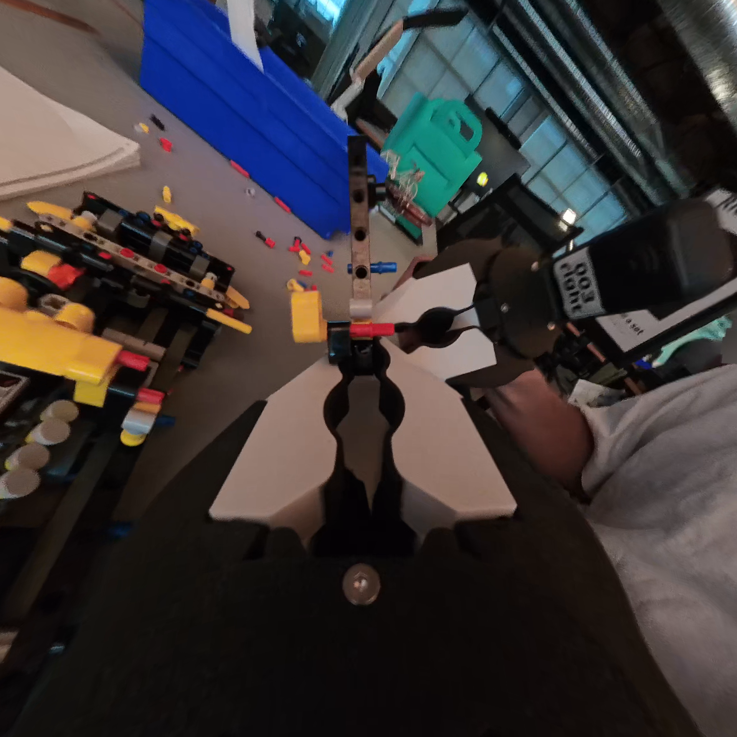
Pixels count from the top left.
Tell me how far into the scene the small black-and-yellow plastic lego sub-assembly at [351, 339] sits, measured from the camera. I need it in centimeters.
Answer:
about 12.2 cm
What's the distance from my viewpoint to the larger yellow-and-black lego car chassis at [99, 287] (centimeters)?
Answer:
about 13.5 cm
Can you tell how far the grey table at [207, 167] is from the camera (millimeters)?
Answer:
about 340 mm
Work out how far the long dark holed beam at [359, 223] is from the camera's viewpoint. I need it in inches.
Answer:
about 5.1 in
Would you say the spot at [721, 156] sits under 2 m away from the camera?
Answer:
no
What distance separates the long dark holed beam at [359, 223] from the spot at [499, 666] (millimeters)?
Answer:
about 135 mm
